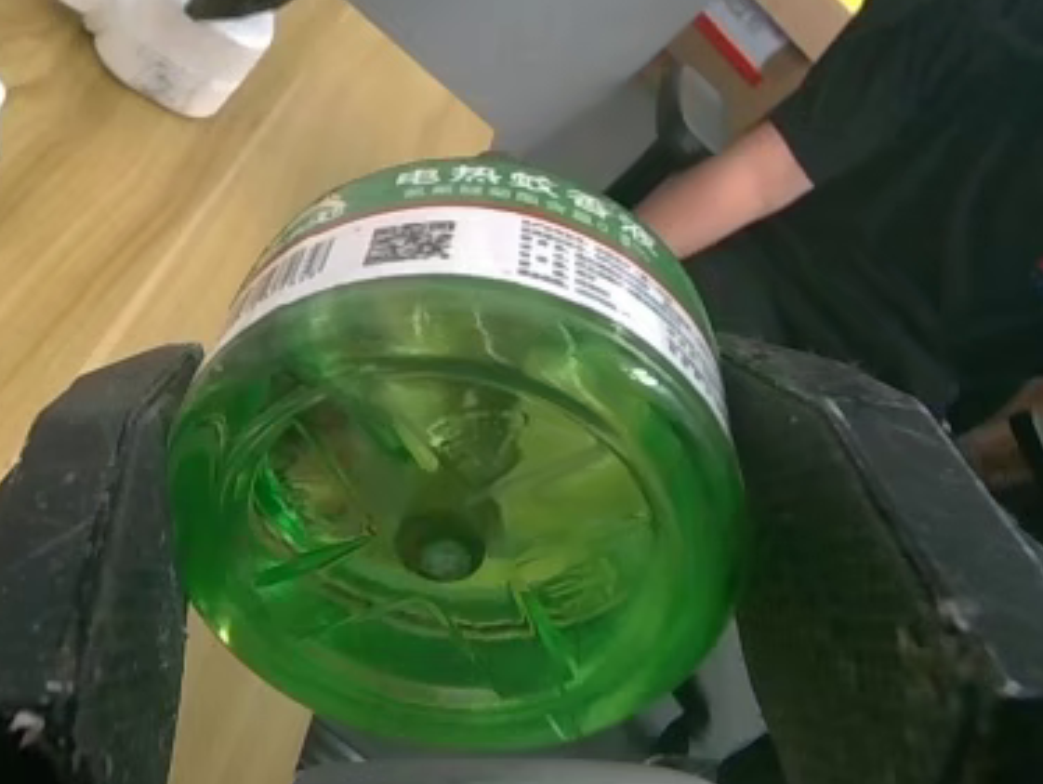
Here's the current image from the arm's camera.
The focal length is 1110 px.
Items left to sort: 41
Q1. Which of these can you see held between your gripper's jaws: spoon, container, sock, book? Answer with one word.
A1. Container

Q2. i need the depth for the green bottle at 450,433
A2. ~8.1 cm

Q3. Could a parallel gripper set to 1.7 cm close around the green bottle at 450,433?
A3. no

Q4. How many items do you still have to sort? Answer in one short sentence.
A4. I have 41 items left to sort.

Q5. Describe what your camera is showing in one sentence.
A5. A clear container of green liquid with a green and white label is held between two dark gripper jaws, with a wooden table and a person in dark clothing behind it.

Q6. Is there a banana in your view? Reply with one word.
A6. No

